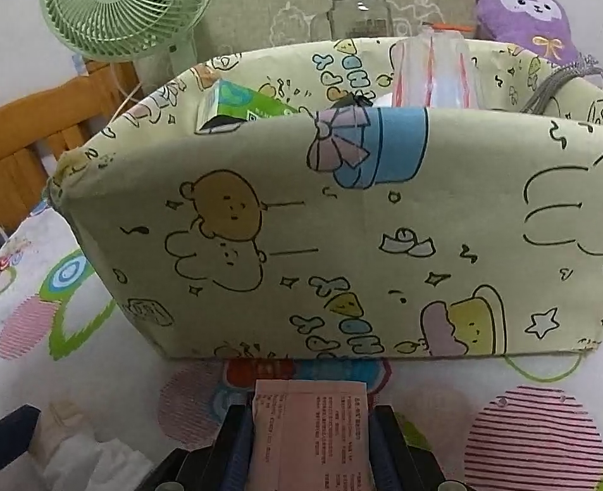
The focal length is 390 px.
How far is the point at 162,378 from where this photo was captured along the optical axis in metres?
0.159

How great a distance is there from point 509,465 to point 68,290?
268mm

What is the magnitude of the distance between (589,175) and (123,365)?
7.89 inches

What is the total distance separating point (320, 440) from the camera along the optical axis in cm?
10.8

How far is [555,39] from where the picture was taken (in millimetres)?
373

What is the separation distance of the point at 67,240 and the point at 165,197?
247mm

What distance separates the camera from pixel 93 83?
0.574 meters

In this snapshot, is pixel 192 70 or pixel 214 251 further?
pixel 192 70

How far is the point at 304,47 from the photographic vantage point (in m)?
0.211

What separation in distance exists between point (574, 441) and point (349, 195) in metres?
0.118

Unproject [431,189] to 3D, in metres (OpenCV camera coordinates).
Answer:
(0.032, -0.015, 0.094)

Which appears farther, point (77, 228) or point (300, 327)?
point (300, 327)

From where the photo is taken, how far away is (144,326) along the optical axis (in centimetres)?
14.6

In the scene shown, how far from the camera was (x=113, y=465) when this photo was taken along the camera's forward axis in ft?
0.370

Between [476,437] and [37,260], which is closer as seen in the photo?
[476,437]

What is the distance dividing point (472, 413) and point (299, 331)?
7.1 centimetres

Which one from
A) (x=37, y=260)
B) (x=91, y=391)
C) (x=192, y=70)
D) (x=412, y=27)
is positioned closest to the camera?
(x=91, y=391)

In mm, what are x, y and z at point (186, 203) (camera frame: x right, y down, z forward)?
(-31, -12, 104)

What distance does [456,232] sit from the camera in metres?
0.101

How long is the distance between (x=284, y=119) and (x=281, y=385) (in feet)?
0.284

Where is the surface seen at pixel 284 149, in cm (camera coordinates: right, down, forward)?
(-0.4, -2.3, 9.1)

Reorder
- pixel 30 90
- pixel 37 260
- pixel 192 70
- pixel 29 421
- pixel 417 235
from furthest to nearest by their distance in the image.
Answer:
1. pixel 30 90
2. pixel 37 260
3. pixel 192 70
4. pixel 29 421
5. pixel 417 235

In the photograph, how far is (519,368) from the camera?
0.430 ft
